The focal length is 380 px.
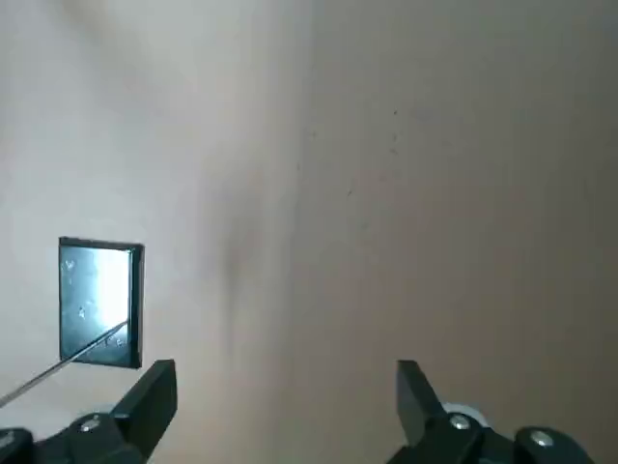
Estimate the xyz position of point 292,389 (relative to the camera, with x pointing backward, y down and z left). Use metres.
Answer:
(-0.610, 0.254, 0.030)

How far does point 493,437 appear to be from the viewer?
9.8 cm

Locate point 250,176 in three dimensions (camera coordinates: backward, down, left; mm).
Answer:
(-567, -87, 90)

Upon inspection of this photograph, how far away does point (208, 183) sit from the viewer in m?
0.571

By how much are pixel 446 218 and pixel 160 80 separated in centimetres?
47.4

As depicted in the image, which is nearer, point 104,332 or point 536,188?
point 536,188

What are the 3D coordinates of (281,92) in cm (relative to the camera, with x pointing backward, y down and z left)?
(-54.7, -20.7, 4.2)

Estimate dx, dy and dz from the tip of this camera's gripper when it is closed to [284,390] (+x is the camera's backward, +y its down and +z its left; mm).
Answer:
(-455, 202, 34)

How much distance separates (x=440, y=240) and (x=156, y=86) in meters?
0.485

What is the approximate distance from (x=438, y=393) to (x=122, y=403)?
59.7 cm

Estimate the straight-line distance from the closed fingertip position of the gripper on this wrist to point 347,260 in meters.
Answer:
0.427

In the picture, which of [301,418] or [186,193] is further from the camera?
[301,418]

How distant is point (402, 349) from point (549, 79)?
1.482 feet

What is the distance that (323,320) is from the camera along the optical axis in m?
0.592

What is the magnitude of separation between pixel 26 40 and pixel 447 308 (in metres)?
0.754

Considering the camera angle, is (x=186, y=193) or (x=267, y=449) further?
(x=267, y=449)

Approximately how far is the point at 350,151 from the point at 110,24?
1.306 ft

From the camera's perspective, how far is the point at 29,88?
0.564 m

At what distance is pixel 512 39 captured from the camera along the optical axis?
0.521m

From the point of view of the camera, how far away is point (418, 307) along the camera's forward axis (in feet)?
1.911

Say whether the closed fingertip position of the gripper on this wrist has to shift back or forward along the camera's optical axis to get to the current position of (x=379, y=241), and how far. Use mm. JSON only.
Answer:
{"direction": "forward", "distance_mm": 416}

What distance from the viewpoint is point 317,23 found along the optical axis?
1.740ft

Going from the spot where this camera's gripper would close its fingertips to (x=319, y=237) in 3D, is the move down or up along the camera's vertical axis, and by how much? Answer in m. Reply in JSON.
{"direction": "up", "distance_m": 0.049}

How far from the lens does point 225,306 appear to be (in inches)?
23.48

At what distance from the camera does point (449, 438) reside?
8.9cm
